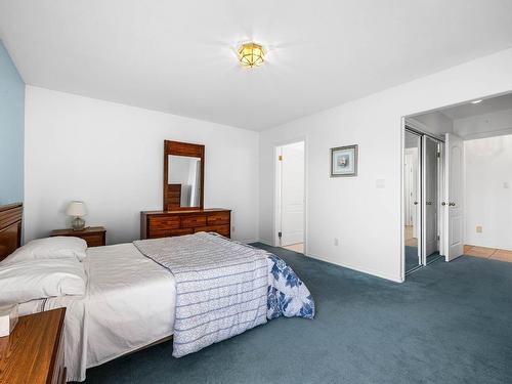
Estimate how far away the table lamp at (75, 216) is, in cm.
314.5
